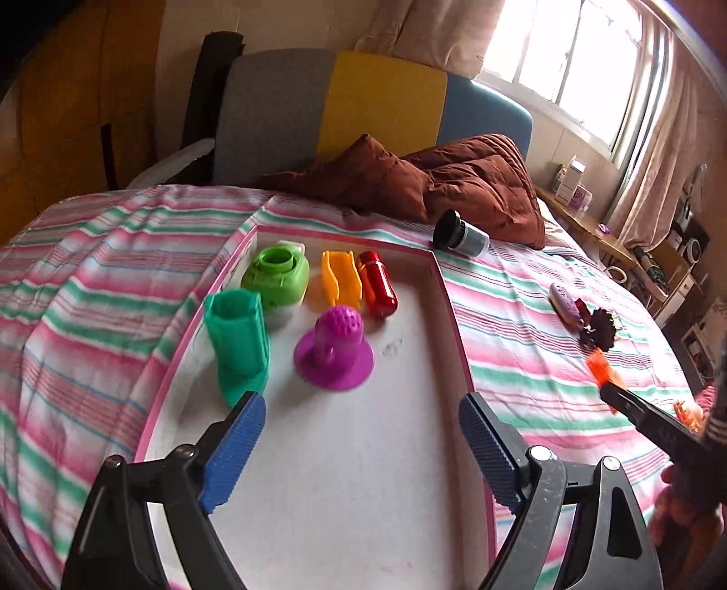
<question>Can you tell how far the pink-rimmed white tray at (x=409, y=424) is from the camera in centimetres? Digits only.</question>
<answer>17.5</answer>
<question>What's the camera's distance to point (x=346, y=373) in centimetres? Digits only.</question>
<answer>19.3</answer>
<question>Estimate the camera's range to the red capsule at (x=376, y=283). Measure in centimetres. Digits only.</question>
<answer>23.8</answer>
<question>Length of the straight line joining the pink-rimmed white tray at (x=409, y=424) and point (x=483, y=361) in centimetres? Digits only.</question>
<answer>10.3</answer>
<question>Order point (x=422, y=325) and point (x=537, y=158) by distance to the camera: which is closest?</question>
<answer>point (x=422, y=325)</answer>
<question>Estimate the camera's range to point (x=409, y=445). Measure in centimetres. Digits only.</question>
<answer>16.4</answer>
